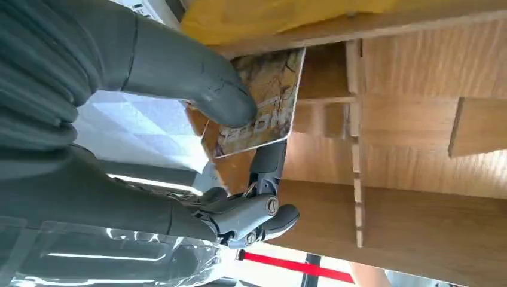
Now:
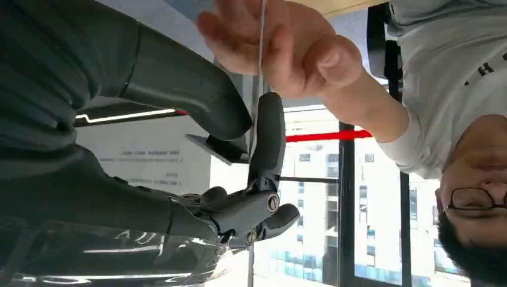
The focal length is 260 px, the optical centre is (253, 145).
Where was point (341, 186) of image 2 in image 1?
out of view
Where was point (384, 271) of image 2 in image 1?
out of view
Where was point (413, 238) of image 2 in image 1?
out of view
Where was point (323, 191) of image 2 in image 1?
out of view
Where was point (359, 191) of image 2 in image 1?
out of view
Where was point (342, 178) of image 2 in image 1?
out of view
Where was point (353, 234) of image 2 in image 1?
out of view
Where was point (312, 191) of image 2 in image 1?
out of view
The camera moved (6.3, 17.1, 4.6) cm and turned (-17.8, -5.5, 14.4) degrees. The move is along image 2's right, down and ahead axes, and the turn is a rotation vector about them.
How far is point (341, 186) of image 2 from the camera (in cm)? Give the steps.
Match in image 1: out of view, so can't triangulate
Estimated depth: about 317.9 cm
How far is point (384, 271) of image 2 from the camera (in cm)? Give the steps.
Match in image 1: out of view, so can't triangulate
Estimated depth: about 273.3 cm
